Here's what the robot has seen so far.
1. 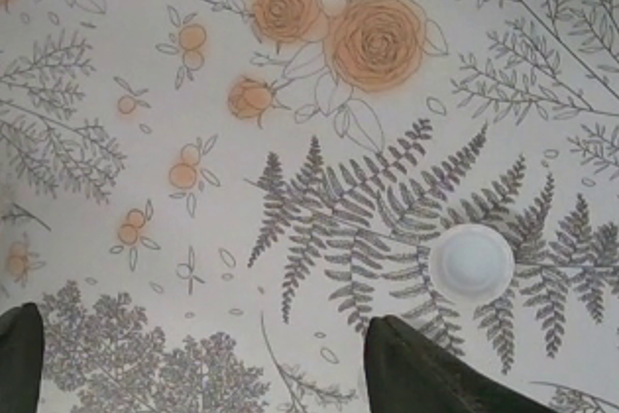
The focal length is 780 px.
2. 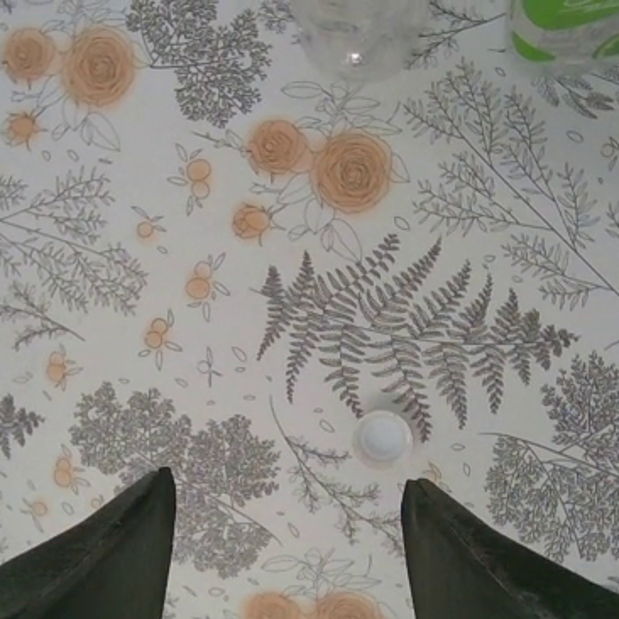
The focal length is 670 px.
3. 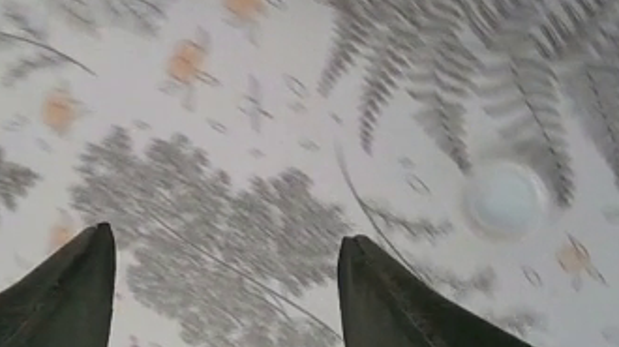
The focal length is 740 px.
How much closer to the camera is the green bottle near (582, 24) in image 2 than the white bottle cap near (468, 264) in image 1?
4.3cm

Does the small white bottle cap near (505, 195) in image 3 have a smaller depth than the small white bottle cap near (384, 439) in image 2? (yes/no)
yes

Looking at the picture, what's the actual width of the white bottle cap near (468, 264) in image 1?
3.1cm

